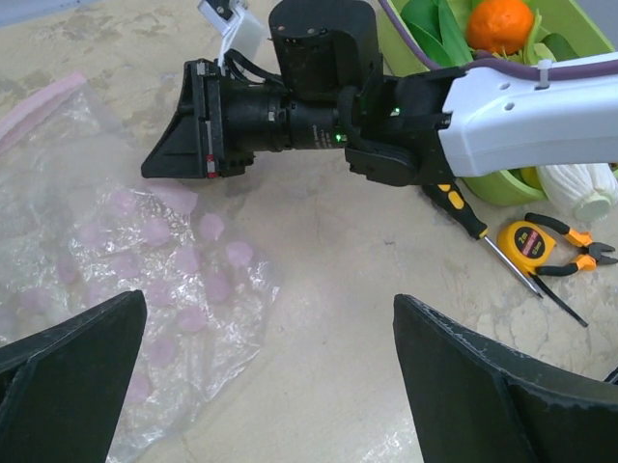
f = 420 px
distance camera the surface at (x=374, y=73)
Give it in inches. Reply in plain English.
The surface at (x=374, y=73) is at a depth of 12.0 in.

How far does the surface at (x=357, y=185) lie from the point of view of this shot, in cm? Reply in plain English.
Along the camera's viewing axis, the surface at (x=357, y=185) is 49.4 cm out.

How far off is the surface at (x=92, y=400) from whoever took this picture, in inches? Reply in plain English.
From the viewpoint of this photo, the surface at (x=92, y=400) is 4.1 in away.

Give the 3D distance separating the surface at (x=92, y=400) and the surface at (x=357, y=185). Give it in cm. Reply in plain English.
The segment joining the surface at (x=92, y=400) and the surface at (x=357, y=185) has a length of 41.6 cm.

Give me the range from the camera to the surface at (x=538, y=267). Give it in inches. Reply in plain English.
The depth of the surface at (x=538, y=267) is 19.1 in.

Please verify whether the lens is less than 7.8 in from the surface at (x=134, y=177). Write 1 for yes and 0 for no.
0

